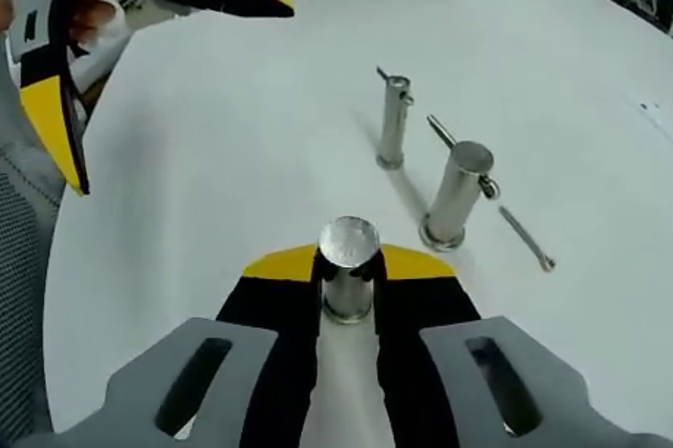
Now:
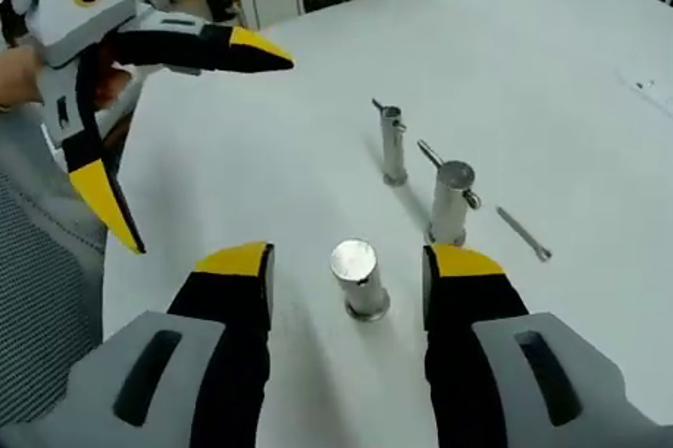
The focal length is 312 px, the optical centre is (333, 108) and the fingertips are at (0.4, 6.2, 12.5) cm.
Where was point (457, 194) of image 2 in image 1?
[472, 179]
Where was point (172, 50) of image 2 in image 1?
out of view
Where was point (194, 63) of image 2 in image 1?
[185, 1]
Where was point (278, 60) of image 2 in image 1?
[278, 6]
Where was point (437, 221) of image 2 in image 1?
[437, 211]
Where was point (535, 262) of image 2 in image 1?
[537, 270]
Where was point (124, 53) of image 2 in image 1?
out of view
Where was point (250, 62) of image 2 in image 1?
[247, 5]
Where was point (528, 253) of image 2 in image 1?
[531, 260]
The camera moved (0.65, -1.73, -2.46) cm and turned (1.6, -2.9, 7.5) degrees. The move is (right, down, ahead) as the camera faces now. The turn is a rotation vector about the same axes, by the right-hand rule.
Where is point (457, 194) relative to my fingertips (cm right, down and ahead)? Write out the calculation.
Same point in image 1: (472, 179)
Lens distortion: significant, but it mostly cancels in the depth
With the camera's turn undone = (472, 179) rotated by (-1.6, 2.9, -7.5) degrees = (501, 170)
Shift in x = 501 - 457 = 44 px
Pixels from centre = 501 - 333 = 168 px
Depth = (focal length * move right - pixels from centre * move ahead) / shift = (312 * 0.65 - 168 * (-2.46)) / 44 = (202.8 - (-413.28)) / 44 = 616.08 / 44 = 14.0 cm
Right of the camera: about 6.1 cm
Down from the camera: about 4.2 cm
From the fingertips = (right, down, depth) - fingertips = (6.1, 4.2, 14.0) - (0.4, 6.2, 12.5) = (5.7, -2.0, 1.5) cm
Between the fingers? no
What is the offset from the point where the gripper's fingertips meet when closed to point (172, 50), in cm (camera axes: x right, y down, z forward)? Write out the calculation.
Same point in image 1: out of view, so can't triangulate
Depth: about 19.4 cm
Right of the camera: about -11.2 cm
Down from the camera: about -4.0 cm
From the fingertips = (right, down, depth) - fingertips = (-11.2, -4.0, 19.4) - (0.4, 6.2, 12.5) = (-11.6, -10.2, 6.9) cm
Between the fingers? no
